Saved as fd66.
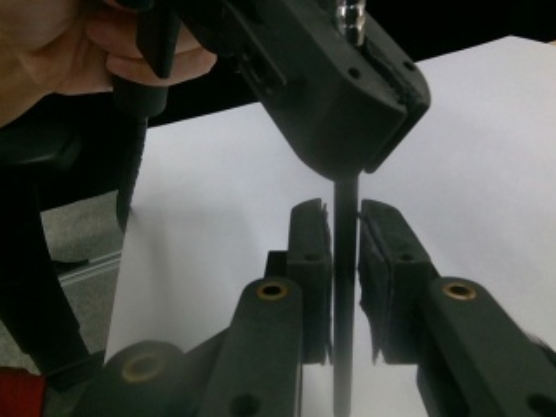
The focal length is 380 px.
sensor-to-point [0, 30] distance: 15.4 cm
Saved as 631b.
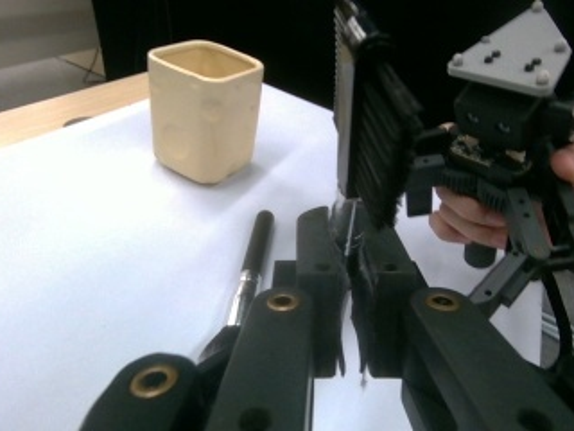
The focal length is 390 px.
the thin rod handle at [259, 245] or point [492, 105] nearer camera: point [492, 105]
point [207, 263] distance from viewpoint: 30.8 cm
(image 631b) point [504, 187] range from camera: 21.6 cm
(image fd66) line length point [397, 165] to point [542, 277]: 13.9 cm
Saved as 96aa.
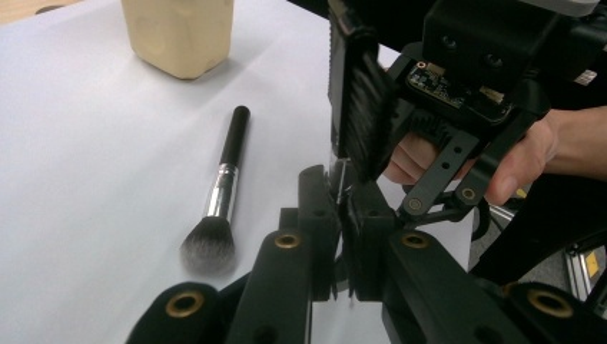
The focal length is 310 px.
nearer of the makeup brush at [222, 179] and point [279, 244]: point [279, 244]
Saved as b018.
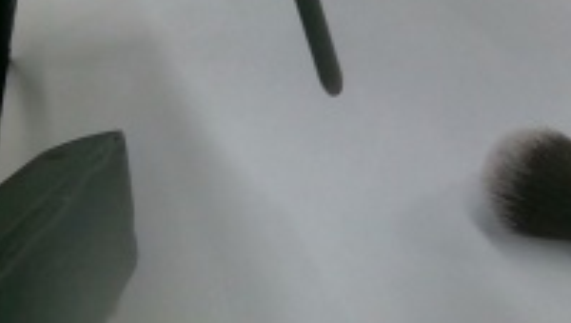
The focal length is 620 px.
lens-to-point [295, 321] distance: 19.4 cm
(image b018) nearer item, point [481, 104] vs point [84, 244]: point [84, 244]
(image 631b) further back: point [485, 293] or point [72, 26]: point [72, 26]
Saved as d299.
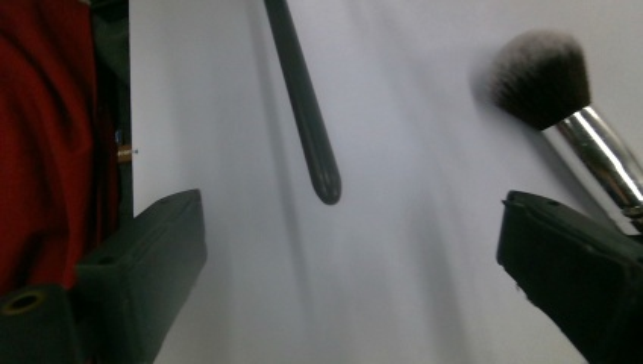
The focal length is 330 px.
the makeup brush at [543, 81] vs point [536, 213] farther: the makeup brush at [543, 81]
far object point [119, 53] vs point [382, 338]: point [119, 53]
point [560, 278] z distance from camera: 7.2 cm
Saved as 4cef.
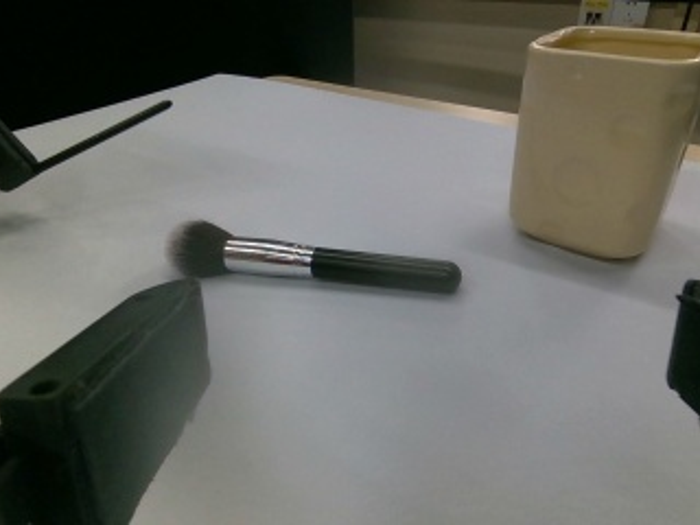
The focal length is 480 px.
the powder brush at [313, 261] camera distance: 25.8 cm
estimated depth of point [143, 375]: 7.0 cm
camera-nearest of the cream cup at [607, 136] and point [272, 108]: the cream cup at [607, 136]
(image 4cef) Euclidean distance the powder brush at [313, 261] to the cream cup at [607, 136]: 16.0 cm
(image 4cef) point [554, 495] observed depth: 15.4 cm
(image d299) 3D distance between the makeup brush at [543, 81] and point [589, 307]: 9.1 cm
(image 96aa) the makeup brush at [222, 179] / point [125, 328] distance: 11.2 cm
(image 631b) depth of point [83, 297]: 26.8 cm
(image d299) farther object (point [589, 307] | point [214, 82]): point [214, 82]
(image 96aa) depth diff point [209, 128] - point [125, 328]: 11.0 cm
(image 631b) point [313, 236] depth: 9.3 cm
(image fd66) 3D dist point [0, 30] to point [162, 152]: 26.0 cm
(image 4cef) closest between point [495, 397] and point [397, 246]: point [495, 397]
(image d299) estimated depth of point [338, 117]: 15.5 cm
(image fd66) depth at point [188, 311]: 22.9 cm
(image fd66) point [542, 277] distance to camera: 19.2 cm
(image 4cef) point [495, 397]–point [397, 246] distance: 12.2 cm
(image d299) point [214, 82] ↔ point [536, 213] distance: 14.7 cm
